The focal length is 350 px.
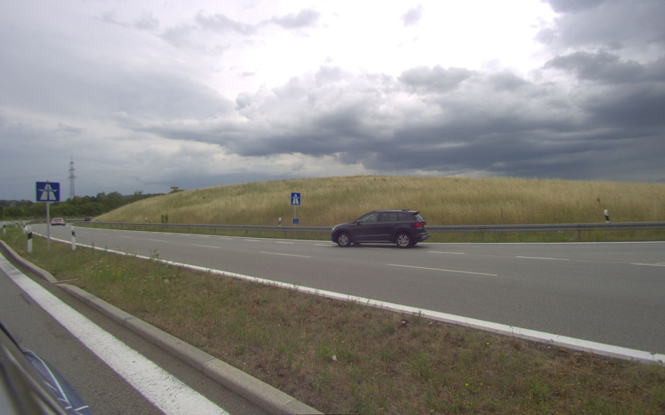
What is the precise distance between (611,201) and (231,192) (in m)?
48.2

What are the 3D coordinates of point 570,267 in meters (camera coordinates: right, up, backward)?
(5.93, -1.46, -8.44)

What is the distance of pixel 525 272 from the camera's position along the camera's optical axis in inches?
309

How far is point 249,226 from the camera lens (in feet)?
97.8

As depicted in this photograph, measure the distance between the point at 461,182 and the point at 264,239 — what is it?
26800 millimetres

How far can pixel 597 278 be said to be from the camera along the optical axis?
7.01 meters

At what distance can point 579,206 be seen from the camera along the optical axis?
21.3 metres

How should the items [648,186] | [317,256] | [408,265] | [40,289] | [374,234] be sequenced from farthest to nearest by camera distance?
[648,186], [374,234], [317,256], [408,265], [40,289]

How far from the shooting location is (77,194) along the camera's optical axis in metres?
15.4

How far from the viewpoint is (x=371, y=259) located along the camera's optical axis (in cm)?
1100

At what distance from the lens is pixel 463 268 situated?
8.54 meters

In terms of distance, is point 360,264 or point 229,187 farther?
point 229,187

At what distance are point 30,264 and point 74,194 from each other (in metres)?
6.39

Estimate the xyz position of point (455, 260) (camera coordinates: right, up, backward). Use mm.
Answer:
(3719, -1532, -10008)

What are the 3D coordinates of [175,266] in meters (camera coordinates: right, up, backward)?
(-3.86, -1.49, -8.78)

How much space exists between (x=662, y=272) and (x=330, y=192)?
1330 inches

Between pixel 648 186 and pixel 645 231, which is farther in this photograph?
pixel 648 186

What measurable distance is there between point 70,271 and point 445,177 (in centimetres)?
4358

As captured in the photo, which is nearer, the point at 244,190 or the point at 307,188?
the point at 307,188

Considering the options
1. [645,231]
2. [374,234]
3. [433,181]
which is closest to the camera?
[374,234]

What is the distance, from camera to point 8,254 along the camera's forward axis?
1352 cm

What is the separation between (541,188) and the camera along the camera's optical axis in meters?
28.8

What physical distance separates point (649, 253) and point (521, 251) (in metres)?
3.39
